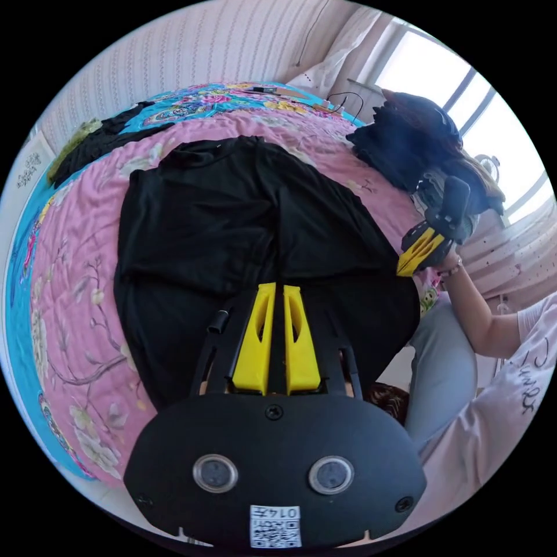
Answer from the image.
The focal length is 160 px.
Question: the spot at pixel (x=416, y=286) vs the spot at pixel (x=176, y=333), which is further away
a: the spot at pixel (x=416, y=286) b: the spot at pixel (x=176, y=333)
Answer: a

Question: the spot at pixel (x=152, y=198) vs the spot at pixel (x=368, y=183), which is further away
a: the spot at pixel (x=368, y=183) b: the spot at pixel (x=152, y=198)
Answer: a

Question: the spot at pixel (x=372, y=334) vs the spot at pixel (x=394, y=177), which is further away
a: the spot at pixel (x=372, y=334) b: the spot at pixel (x=394, y=177)
Answer: b

